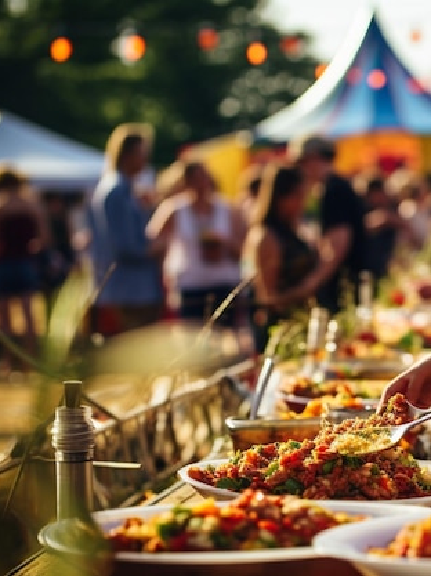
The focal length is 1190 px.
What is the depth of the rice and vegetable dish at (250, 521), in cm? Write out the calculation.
Edge pixels: (121, 524), (361, 516)
Real size ~ 33.0 cm
Size in the image = sqrt((361 - 121)**2 + (524 - 516)**2) = 240 px
Depth = focal length * real size / size in the image = 1190 * 33.0 / 240 = 163.6 cm
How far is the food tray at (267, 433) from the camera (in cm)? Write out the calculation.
Edge pixels: (226, 428), (321, 428)
Real size ~ 20.8 cm
Size in the image = 321 - 226 = 95 px
Depth = focal length * real size / size in the image = 1190 * 20.8 / 95 = 260.5 cm
